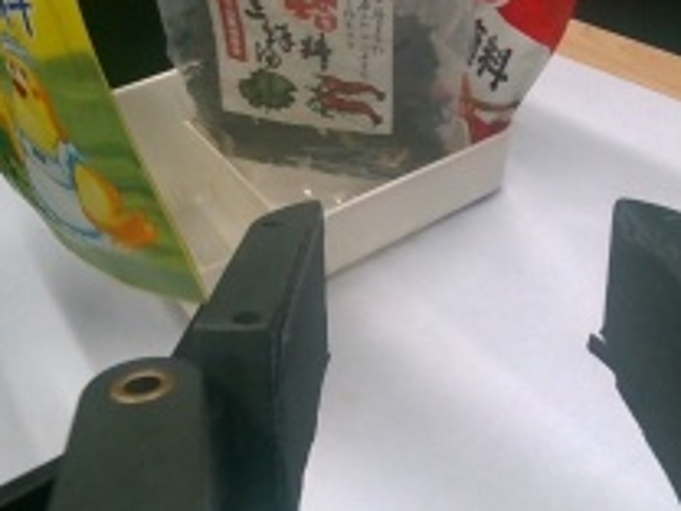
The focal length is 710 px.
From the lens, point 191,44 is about 395 millimeters away.
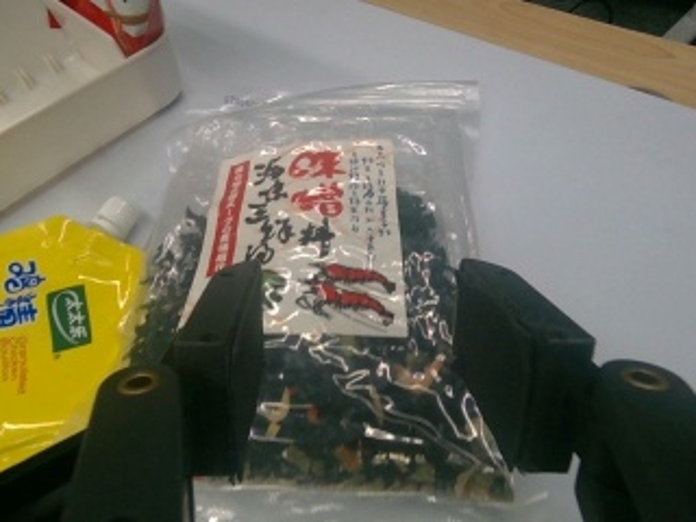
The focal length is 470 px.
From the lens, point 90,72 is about 375 millimeters away.
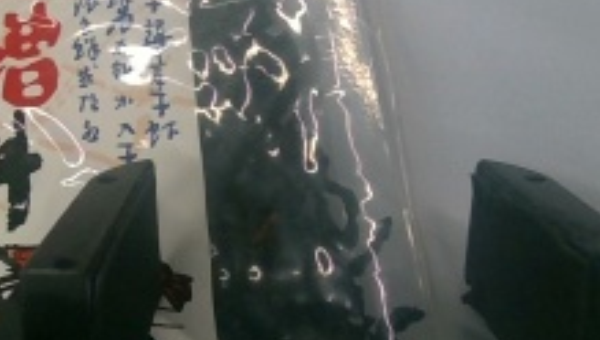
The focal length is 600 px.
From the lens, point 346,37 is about 115 millimeters away.
